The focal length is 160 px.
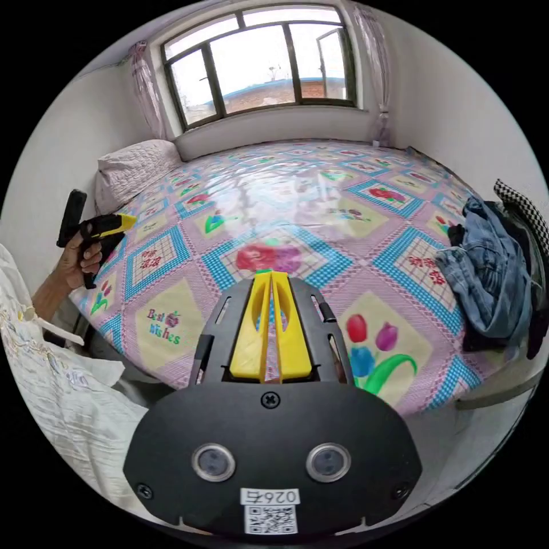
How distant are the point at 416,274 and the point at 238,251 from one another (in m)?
0.38

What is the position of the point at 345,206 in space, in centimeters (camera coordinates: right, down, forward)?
(19.7, -20.3, 40.7)

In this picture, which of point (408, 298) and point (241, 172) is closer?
point (408, 298)

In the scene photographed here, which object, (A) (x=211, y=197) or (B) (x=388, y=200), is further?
(A) (x=211, y=197)

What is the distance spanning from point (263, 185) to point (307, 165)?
0.995 feet

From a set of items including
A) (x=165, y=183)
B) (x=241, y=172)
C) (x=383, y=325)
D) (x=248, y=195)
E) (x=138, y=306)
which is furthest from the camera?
(x=165, y=183)

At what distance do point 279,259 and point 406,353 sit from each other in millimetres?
277

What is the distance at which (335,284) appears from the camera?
0.865ft

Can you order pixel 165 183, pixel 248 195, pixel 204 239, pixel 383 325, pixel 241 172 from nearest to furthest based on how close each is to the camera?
1. pixel 383 325
2. pixel 204 239
3. pixel 248 195
4. pixel 241 172
5. pixel 165 183

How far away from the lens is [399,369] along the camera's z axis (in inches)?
6.68

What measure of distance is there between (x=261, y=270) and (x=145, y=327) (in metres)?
0.27

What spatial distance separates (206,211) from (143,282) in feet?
1.00

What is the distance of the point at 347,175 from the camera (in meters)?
0.56

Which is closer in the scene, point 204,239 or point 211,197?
point 204,239

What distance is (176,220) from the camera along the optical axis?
0.51 meters

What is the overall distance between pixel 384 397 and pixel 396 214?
1.489ft

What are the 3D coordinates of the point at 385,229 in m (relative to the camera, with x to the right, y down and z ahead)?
(0.271, -0.120, 0.333)

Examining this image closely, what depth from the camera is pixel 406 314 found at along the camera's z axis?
0.686 feet

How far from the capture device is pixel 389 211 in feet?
1.24

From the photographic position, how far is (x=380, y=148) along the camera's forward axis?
100.3 cm

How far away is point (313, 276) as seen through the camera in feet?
0.92

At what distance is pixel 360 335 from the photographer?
0.692ft

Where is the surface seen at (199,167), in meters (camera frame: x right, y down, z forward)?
(-0.633, -0.914, 1.065)
